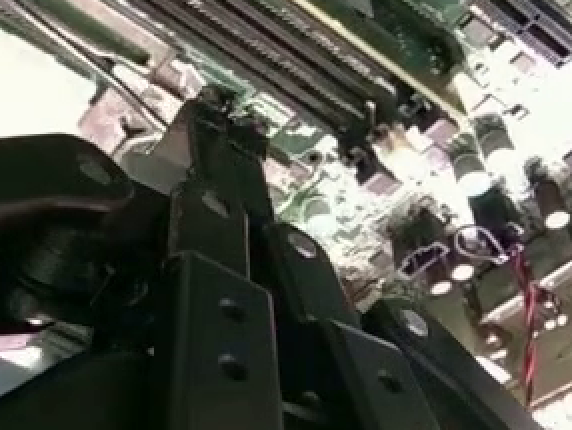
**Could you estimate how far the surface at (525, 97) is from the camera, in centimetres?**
20.6

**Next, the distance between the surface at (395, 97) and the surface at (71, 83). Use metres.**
0.081

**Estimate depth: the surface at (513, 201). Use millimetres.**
228

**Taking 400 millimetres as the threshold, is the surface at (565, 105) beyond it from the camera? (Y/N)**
N.

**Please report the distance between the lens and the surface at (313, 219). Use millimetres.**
220

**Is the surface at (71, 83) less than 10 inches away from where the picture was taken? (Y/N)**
Y.

